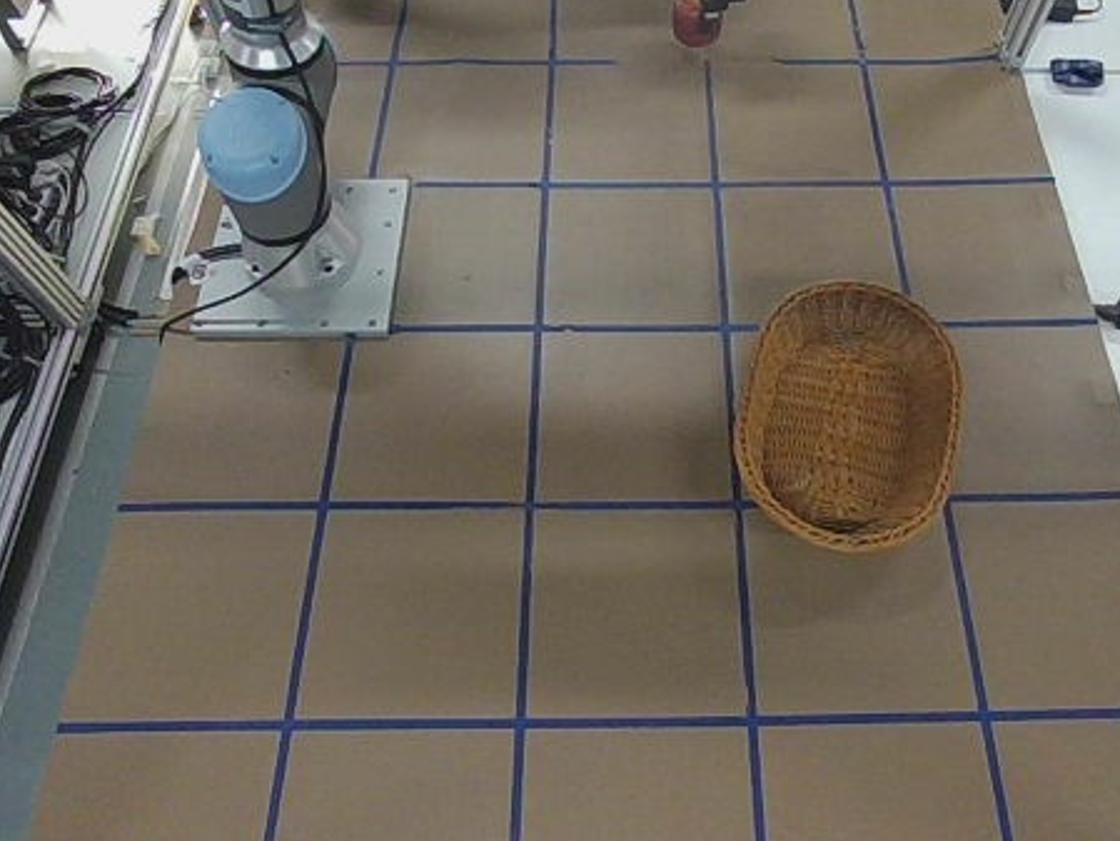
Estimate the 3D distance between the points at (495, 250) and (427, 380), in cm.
21.1
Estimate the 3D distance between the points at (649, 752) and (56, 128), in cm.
215.3
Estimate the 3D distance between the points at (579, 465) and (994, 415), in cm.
50.5
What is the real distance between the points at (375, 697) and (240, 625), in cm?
17.4
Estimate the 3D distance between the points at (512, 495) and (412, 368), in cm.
21.9
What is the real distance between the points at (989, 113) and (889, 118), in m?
0.149
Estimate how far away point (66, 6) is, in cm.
245.6
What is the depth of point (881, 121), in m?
1.355
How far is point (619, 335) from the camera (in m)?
1.179
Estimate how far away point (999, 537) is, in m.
1.038
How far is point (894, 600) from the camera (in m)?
1.006
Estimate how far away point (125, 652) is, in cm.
98.3
